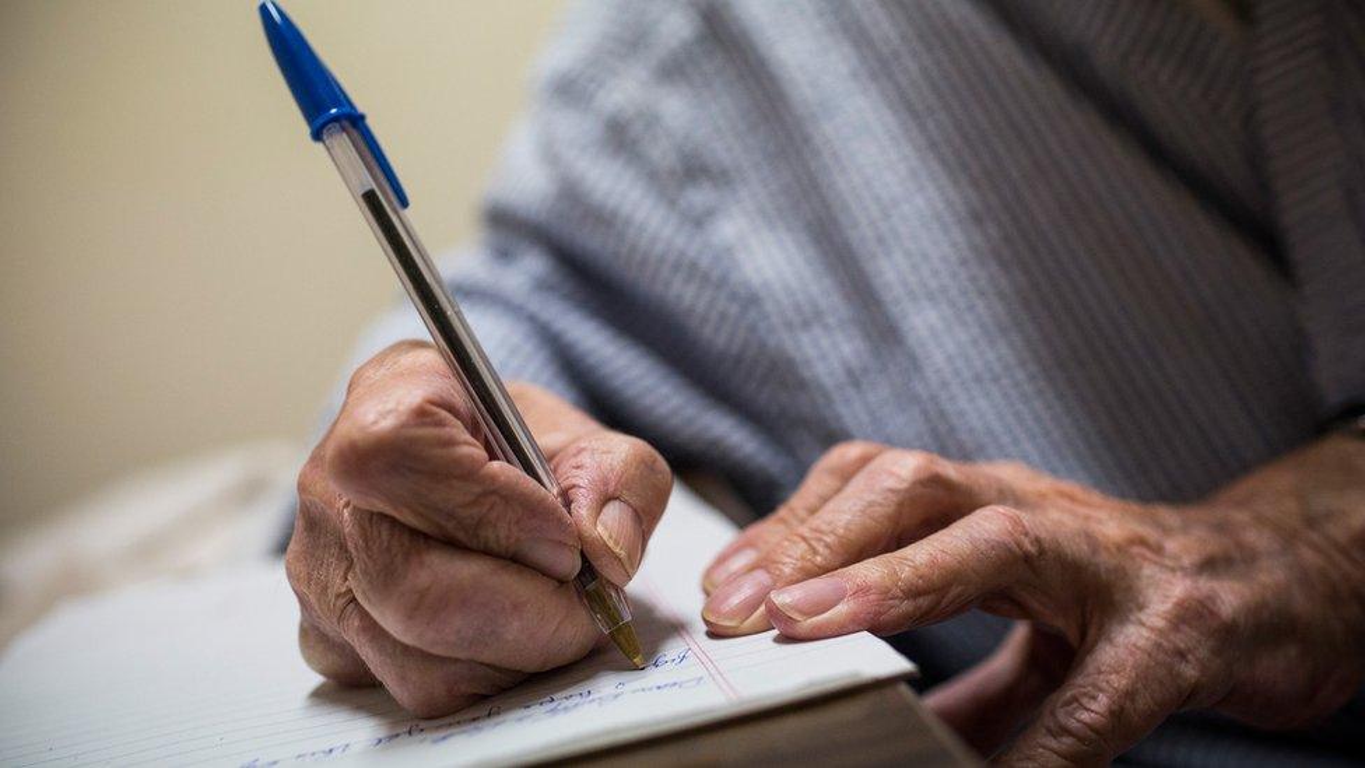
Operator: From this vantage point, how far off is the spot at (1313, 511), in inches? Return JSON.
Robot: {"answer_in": 15.6}
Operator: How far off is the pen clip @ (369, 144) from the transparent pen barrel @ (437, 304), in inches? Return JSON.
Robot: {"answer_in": 1.7}
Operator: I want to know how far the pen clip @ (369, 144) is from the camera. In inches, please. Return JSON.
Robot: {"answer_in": 11.5}
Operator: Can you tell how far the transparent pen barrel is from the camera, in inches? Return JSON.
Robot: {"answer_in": 11.1}
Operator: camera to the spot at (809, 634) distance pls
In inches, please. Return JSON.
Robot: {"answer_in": 10.7}
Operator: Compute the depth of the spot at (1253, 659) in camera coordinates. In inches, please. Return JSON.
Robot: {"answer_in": 13.9}
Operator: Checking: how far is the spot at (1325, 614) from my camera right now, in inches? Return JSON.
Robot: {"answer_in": 14.7}
